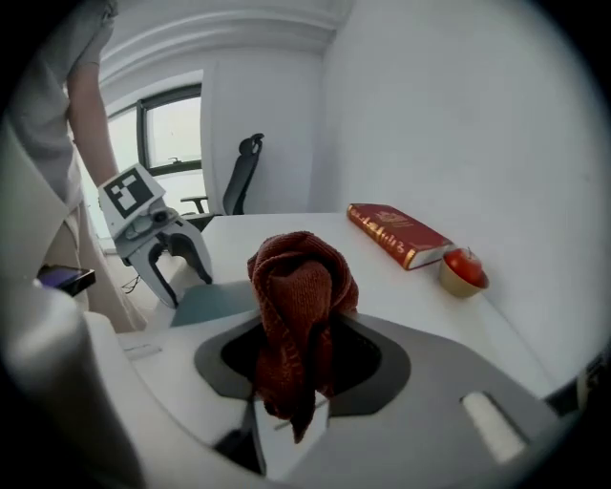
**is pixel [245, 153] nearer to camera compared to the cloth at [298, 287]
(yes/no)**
No.

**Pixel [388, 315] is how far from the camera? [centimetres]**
18.0 centimetres from the camera.

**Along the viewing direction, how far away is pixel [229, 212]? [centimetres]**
The camera is 102.3 centimetres from pixel [229, 212].

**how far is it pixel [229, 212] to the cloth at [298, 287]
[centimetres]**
approx 113.1 centimetres

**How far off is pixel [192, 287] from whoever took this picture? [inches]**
Roughly 7.0 inches from the viewpoint.

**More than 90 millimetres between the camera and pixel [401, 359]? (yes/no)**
No.

